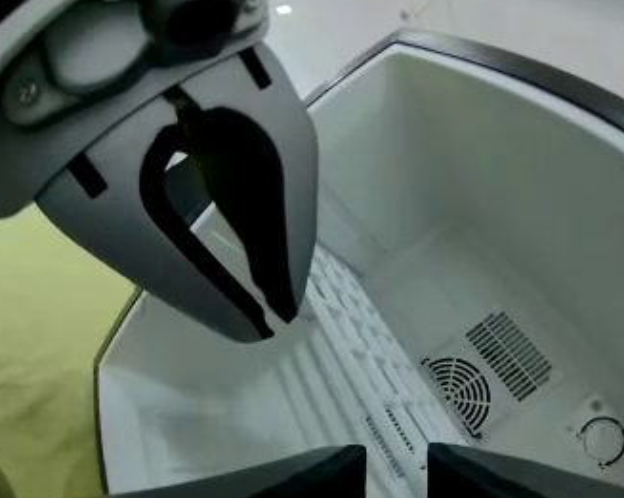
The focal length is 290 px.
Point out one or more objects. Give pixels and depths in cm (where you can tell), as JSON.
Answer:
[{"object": "shelf", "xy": [344, 353]}, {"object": "round fan vent", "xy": [462, 386], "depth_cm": 23.0}]

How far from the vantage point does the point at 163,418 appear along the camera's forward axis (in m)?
0.283

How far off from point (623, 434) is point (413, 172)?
1.038 feet

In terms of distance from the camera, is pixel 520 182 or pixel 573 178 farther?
pixel 520 182

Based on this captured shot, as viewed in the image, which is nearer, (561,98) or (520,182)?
(561,98)

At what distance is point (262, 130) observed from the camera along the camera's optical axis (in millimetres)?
111

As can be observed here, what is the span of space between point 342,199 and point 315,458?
221 mm

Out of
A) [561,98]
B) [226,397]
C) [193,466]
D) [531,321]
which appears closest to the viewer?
[561,98]

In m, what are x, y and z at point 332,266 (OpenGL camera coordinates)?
(0.020, -0.016, -0.279)

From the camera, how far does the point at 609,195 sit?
0.087 m

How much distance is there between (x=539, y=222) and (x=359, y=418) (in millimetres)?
272

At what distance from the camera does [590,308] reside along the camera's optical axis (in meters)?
0.146

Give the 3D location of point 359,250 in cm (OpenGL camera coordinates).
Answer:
(5.2, -0.1, -31.9)

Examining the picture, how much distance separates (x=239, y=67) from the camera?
0.102 meters

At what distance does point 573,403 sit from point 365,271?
26.5cm

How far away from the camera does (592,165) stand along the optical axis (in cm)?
8.9

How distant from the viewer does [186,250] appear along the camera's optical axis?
0.337 ft

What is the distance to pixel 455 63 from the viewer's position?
5.93 inches
